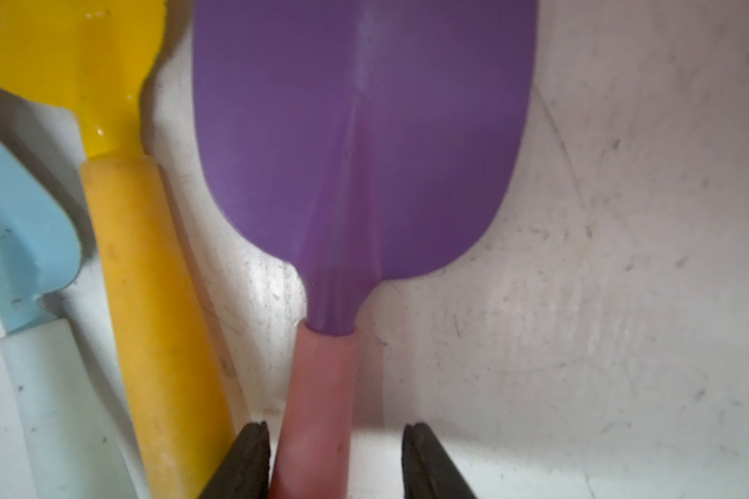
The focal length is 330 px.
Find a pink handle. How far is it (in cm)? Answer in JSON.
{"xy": [316, 420], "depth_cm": 8.2}
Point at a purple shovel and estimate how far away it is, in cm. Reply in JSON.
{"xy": [361, 110], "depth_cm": 7.5}
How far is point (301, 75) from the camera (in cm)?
7.4
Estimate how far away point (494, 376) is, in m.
0.10
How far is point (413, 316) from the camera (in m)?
0.09
